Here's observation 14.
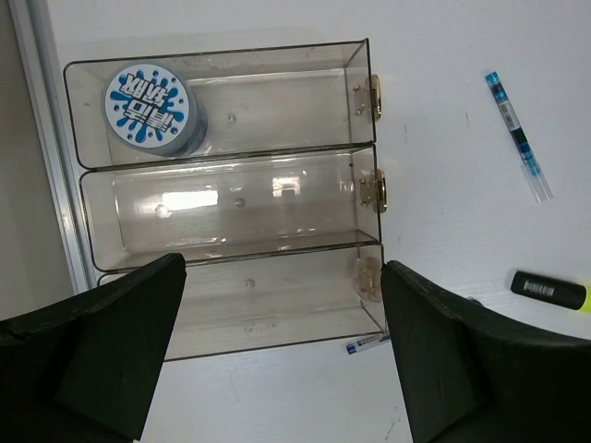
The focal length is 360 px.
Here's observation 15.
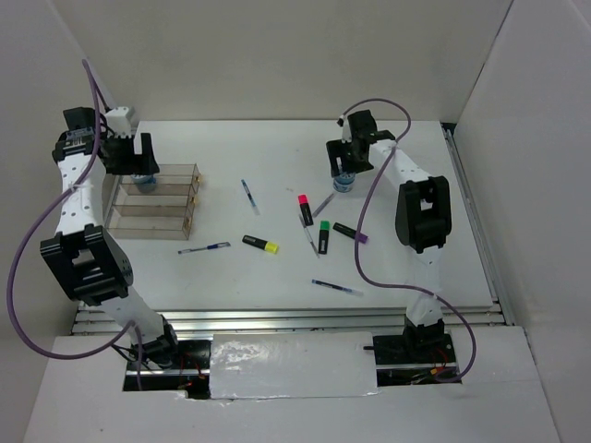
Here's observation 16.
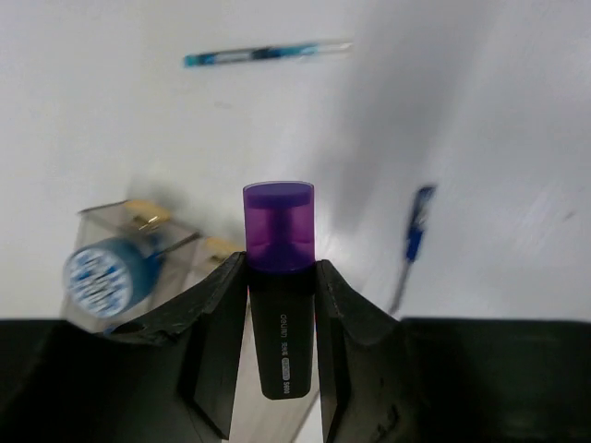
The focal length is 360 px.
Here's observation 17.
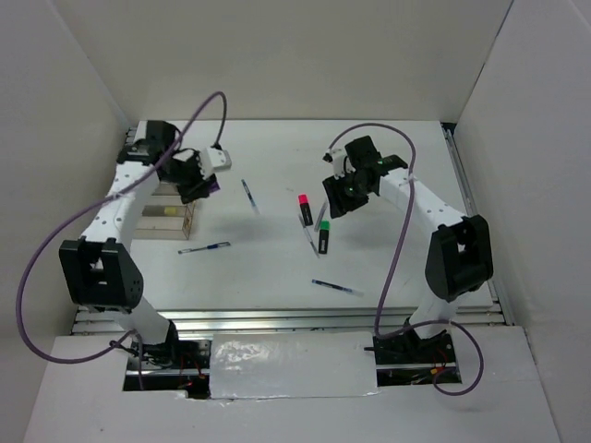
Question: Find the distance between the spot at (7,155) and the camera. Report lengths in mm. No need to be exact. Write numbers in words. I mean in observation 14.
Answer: two hundred ninety-nine millimetres

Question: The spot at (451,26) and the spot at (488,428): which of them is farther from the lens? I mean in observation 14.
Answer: the spot at (451,26)

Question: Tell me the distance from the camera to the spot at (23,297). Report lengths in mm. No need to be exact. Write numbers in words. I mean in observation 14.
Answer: two hundred ninety-eight millimetres

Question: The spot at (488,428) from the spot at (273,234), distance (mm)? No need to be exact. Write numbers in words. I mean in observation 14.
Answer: two hundred eighty-five millimetres

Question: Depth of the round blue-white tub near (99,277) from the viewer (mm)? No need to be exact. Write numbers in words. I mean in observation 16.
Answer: two hundred eighty-three millimetres

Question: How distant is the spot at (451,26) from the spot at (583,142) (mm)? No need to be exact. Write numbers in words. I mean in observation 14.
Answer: one hundred eighty-three millimetres

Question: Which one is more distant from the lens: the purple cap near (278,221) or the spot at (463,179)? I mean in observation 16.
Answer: the spot at (463,179)

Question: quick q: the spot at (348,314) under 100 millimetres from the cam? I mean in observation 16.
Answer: yes

